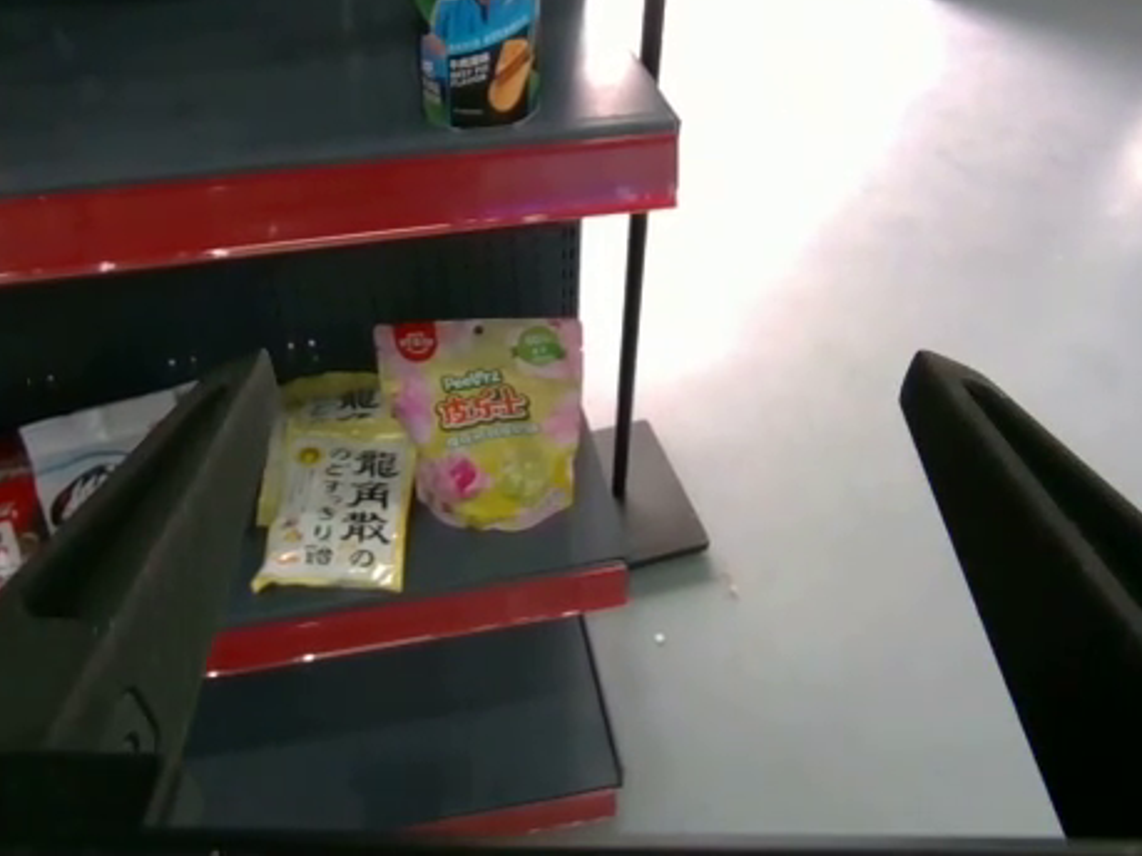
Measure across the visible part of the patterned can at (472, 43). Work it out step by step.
Actual span ≈ 5.6 cm
Edge pixels: (421, 43), (533, 43)
Apparent span = 533 - 421 = 112 px
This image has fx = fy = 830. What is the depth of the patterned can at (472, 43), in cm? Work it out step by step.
Depth = focal length × actual span / apparent span = 830 × 5.6 / 112 = 41.5 cm
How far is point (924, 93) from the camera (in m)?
2.571
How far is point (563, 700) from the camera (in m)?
1.089
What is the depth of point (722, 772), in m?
1.152
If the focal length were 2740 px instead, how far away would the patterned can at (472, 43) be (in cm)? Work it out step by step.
Depth = focal length × actual span / apparent span = 2740 × 5.6 / 112 = 137.0 cm
